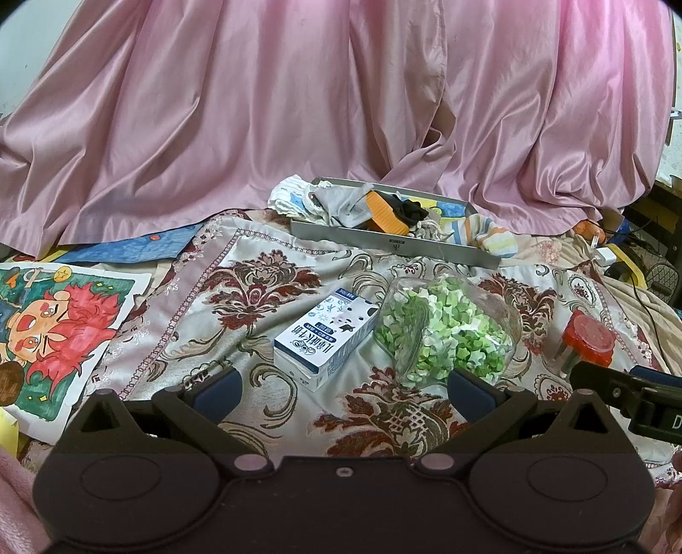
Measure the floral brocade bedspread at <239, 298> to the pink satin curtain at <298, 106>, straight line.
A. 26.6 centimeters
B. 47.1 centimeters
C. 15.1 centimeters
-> B. 47.1 centimeters
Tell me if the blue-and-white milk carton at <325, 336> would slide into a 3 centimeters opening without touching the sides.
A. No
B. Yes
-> A. No
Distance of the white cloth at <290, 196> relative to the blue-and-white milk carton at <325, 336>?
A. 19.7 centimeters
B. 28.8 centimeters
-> B. 28.8 centimeters
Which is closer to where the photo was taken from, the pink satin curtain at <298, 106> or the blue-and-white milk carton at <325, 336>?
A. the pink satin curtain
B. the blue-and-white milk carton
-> B. the blue-and-white milk carton
